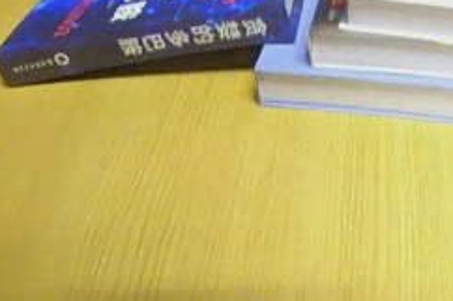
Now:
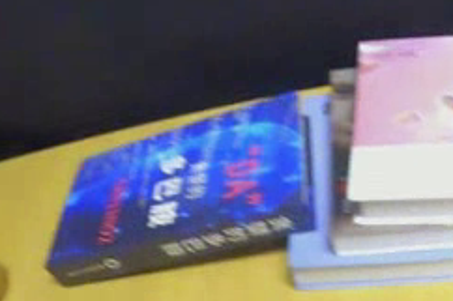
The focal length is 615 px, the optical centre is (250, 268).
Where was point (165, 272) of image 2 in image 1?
[119, 77]
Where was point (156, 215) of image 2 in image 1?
[121, 12]
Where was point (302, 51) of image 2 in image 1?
out of view
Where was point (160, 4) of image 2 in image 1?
out of view
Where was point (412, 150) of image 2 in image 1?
out of view
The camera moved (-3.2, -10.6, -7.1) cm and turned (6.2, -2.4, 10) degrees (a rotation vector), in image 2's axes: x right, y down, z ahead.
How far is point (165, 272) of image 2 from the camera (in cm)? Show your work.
Same point in image 1: (119, 77)
Lens distortion: too large to triangulate
Depth ≈ 57.0 cm
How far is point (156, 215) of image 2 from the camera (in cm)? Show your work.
Same point in image 1: (121, 12)
Lens distortion: too large to triangulate
Depth ≈ 54.8 cm
